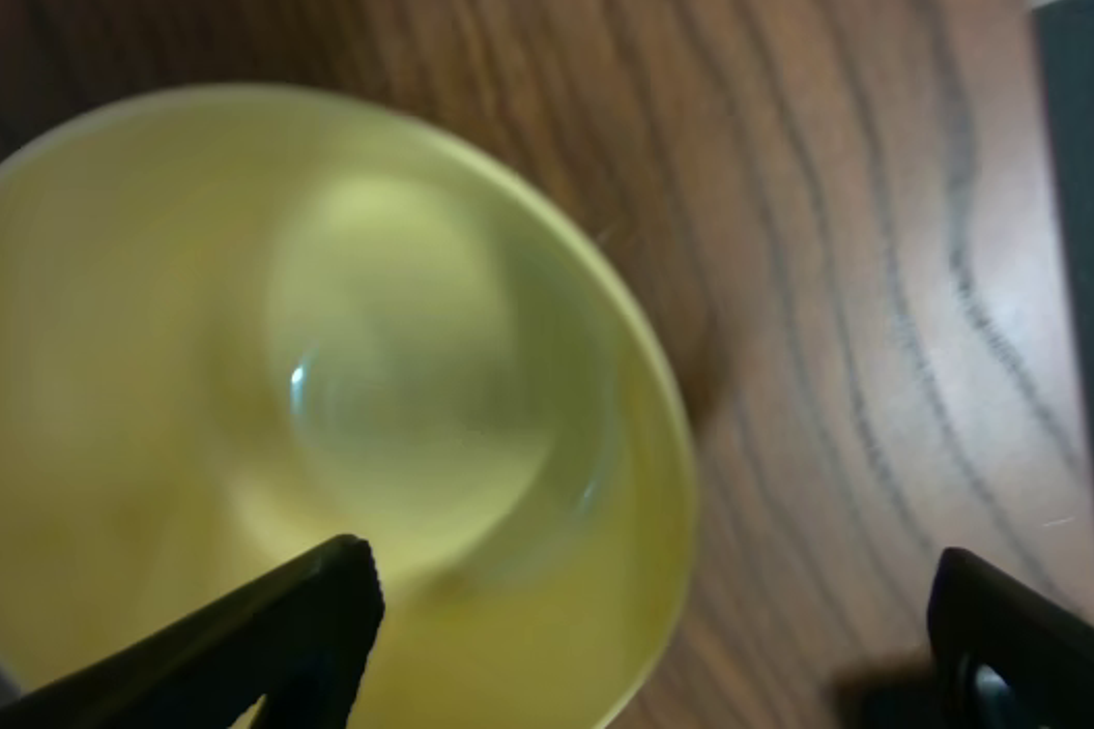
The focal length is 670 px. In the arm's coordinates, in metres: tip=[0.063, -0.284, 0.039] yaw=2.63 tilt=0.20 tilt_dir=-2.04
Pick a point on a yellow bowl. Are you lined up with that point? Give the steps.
Yellow bowl: pixel (92, 531)
Going straight down, the gripper lands at: (646, 485)
Gap right in the picture ≈ -0.092 m
Gap up in the picture ≈ 0.000 m
Picture right, in the arm's axes = (cos(yaw), sin(yaw)) = (cos(2.63), sin(2.63)) = (-0.872, 0.490)
Picture up, in the arm's axes = (-sin(yaw), cos(yaw)) = (-0.490, -0.872)
Move = gap right × picture right + gap up × picture up = -0.092 × (-0.872, 0.490) + 0.000 × (-0.490, -0.872) = (0.080, -0.045) m
Target = tip + move = (0.063, -0.284) + (0.080, -0.045) = (0.143, -0.329) m
Length of the move = √(0.080² + (-0.045)²) = 0.092 m
Lined up (within 0.02 m)? 0.092 ≥ 0.02, so no
